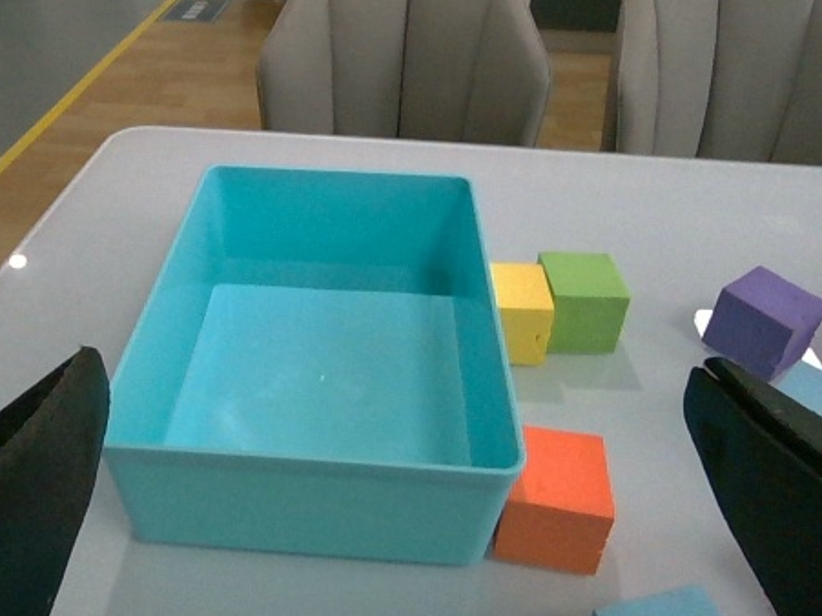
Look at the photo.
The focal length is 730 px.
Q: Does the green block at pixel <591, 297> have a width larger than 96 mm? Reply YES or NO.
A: NO.
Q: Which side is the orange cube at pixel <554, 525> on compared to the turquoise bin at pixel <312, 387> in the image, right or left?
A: right
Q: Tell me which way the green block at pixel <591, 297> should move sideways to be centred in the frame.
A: left
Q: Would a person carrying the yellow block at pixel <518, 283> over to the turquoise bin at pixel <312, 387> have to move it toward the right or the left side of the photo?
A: left
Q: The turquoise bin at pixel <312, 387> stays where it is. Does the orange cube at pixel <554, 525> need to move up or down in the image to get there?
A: up
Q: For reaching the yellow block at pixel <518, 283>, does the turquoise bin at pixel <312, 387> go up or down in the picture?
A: up
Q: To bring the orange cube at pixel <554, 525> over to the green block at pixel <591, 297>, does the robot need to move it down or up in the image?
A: up
